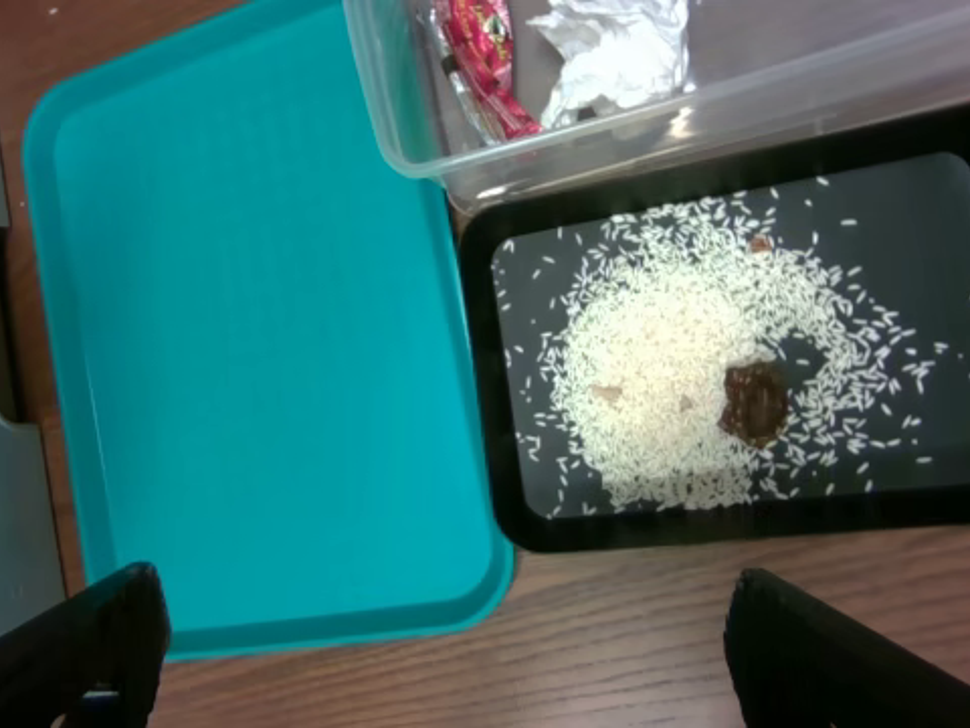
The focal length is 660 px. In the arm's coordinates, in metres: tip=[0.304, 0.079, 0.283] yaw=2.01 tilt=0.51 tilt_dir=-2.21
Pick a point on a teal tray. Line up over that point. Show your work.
Teal tray: pixel (249, 269)
Spot straight below the gripper: (576, 429)
Gap right in the picture ~ -0.214 m
Gap up in the picture ~ 0.099 m
Picture right, in the arm's axes = (cos(yaw), sin(yaw)) = (cos(2.01), sin(2.01)) = (-0.425, 0.905)
Picture up, in the arm's axes = (-sin(yaw), cos(yaw)) = (-0.905, -0.425)
Move = gap right * picture right + gap up * picture up = -0.214 * (-0.425, 0.905) + 0.099 * (-0.905, -0.425) = (0.001, -0.236) m
Target = tip + move = (0.304, 0.079) + (0.001, -0.236) = (0.305, -0.157) m
Length of the move = sqrt(0.001**2 + (-0.236)**2) = 0.236 m
Lined up before the move (within 0.02 m)? 0.236 >= 0.02, so no
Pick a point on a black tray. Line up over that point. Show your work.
Black tray: pixel (944, 249)
Spot straight below the gripper: (576, 429)
Gap right in the picture ~ 0.181 m
Gap up in the picture ~ 0.094 m
Picture right, in the arm's axes = (cos(yaw), sin(yaw)) = (cos(2.01), sin(2.01)) = (-0.425, 0.905)
Picture up, in the arm's axes = (-sin(yaw), cos(yaw)) = (-0.905, -0.425)
Move = gap right * picture right + gap up * picture up = 0.181 * (-0.425, 0.905) + 0.094 * (-0.905, -0.425) = (-0.162, 0.124) m
Target = tip + move = (0.304, 0.079) + (-0.162, 0.124) = (0.142, 0.203) m
Length of the move = sqrt((-0.162)**2 + 0.124**2) = 0.204 m
Lined up before the move (within 0.02 m)? 0.204 >= 0.02, so no
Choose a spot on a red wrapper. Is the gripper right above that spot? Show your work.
Red wrapper: pixel (486, 31)
Spot straight below the gripper: (576, 429)
Gap right in the picture ~ -0.049 m
Gap up in the picture ~ 0.227 m
Picture right, in the arm's axes = (cos(yaw), sin(yaw)) = (cos(2.01), sin(2.01)) = (-0.425, 0.905)
Picture up, in the arm's axes = (-sin(yaw), cos(yaw)) = (-0.905, -0.425)
Move = gap right * picture right + gap up * picture up = -0.049 * (-0.425, 0.905) + 0.227 * (-0.905, -0.425) = (-0.185, -0.141) m
Target = tip + move = (0.304, 0.079) + (-0.185, -0.141) = (0.119, -0.062) m
Length of the move = sqrt((-0.185)**2 + (-0.141)**2) = 0.233 m
Lined up (within 0.02 m)? 0.233 >= 0.02, so no
